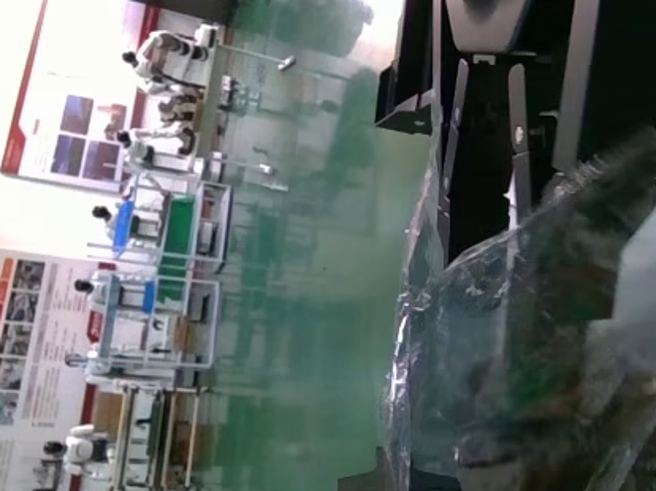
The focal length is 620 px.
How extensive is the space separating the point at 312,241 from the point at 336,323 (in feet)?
2.794

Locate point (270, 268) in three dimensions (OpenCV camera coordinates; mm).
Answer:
(-468, 188, 5180)

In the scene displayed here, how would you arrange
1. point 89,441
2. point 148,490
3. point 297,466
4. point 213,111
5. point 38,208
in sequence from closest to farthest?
1. point 297,466
2. point 213,111
3. point 148,490
4. point 89,441
5. point 38,208

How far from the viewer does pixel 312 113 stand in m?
4.730

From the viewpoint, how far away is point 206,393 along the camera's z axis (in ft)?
22.165

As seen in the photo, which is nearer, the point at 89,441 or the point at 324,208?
the point at 324,208

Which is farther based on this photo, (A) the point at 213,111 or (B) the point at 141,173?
(B) the point at 141,173

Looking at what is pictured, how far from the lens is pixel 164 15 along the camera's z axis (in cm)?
807.3

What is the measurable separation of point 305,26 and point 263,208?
1.653 metres

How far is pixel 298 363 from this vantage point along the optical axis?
4.066 meters

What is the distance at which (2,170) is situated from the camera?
7.416m

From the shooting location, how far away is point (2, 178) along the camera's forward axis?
740.4cm

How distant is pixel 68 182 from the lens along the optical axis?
24.970 ft

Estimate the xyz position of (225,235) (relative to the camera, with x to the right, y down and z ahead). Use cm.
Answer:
(-113.5, -11.7, 708.2)

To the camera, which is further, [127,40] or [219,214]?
[127,40]

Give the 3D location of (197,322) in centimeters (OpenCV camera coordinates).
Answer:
(-141.2, 83.5, 689.2)

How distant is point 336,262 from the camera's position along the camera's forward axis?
3.679 m

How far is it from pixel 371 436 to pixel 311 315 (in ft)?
4.115

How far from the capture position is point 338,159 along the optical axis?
3.972 metres

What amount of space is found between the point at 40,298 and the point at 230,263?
230.2cm

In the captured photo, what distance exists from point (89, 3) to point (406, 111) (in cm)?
844.0

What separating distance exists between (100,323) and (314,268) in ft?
13.717

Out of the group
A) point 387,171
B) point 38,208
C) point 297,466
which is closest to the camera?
point 387,171
